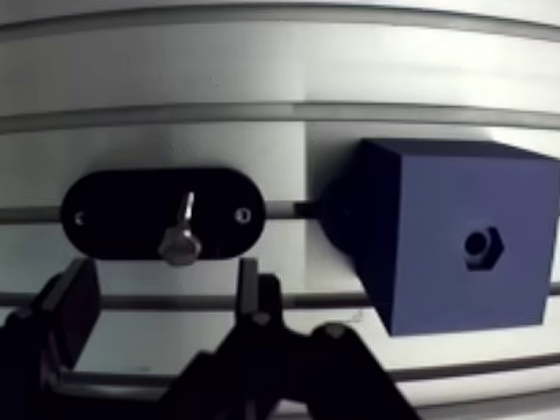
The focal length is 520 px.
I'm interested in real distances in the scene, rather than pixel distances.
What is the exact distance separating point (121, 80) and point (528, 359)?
0.293m

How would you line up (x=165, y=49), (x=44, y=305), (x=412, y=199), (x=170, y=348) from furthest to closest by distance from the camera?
(x=170, y=348) → (x=165, y=49) → (x=412, y=199) → (x=44, y=305)

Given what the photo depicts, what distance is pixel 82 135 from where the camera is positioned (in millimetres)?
251

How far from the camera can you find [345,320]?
28.1cm

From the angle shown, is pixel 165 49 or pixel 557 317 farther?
pixel 557 317

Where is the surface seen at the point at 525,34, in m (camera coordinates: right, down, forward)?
(0.137, -0.098, 0.255)

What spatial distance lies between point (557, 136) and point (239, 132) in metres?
0.178

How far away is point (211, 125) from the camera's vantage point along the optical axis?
0.254 m

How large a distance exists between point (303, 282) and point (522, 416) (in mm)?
177

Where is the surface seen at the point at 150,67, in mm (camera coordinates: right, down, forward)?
(-63, -71, 245)

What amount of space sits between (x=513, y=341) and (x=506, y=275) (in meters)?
0.112

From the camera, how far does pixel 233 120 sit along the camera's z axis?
25.8 centimetres

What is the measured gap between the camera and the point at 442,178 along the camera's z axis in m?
0.194

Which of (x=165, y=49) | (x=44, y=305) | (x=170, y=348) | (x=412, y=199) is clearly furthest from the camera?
(x=170, y=348)

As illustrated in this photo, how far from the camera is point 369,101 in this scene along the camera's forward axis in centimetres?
25.4

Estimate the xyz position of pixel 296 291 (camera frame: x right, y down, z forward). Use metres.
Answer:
(0.009, 0.043, 0.273)

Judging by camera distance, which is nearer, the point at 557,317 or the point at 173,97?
the point at 173,97

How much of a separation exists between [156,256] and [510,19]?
22.4 cm

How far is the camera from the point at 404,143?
234 millimetres

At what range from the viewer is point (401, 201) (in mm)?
195

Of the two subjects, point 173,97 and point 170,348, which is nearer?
point 173,97

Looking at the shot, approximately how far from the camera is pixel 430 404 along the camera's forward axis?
29.9 cm

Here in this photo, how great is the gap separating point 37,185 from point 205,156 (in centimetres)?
9.2
